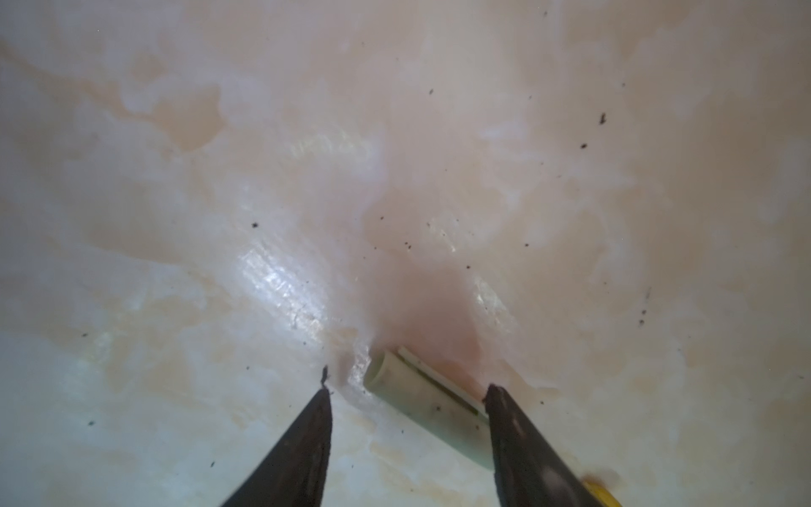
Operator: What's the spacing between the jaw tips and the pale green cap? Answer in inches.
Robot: 0.2 in
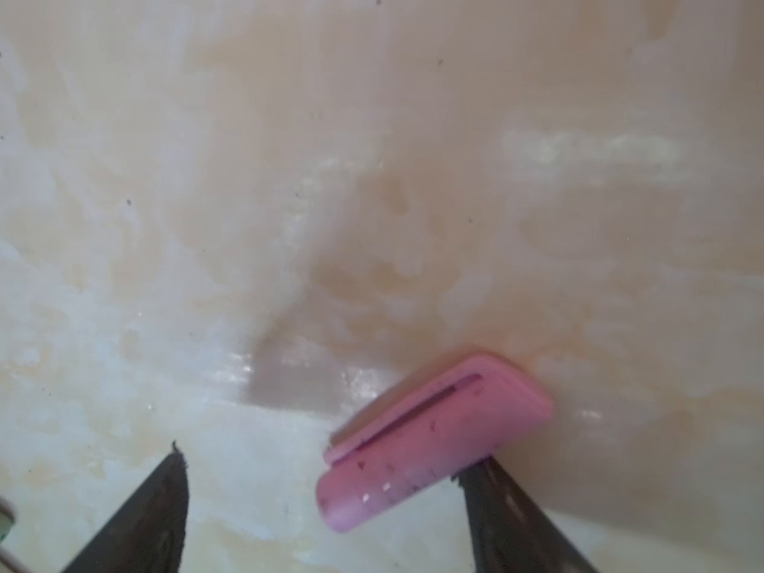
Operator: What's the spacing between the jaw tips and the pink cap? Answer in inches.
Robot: 1.1 in
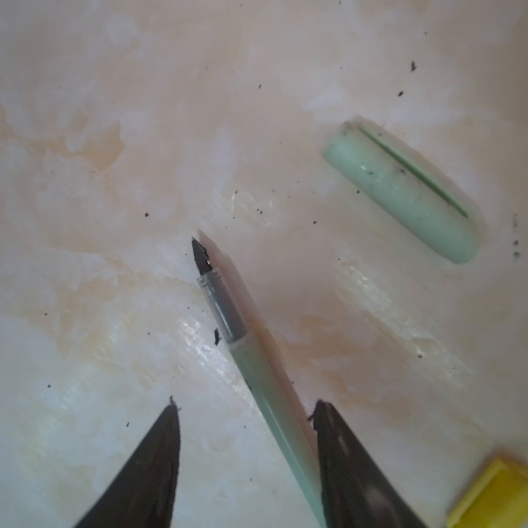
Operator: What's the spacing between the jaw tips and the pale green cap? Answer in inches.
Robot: 3.4 in
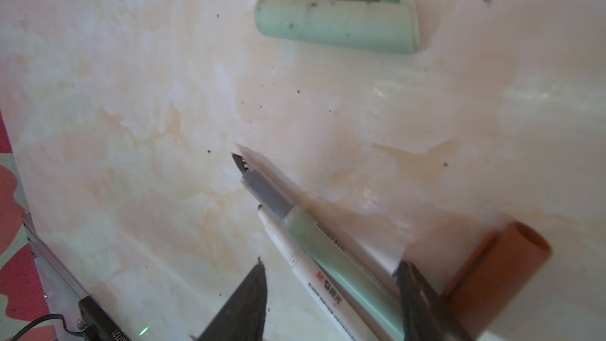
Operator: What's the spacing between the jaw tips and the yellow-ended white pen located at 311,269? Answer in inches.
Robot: 0.8 in
